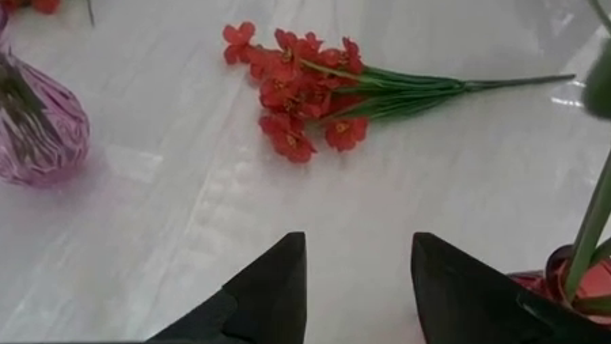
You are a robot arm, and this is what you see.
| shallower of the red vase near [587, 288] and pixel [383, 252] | the red vase near [587, 288] |
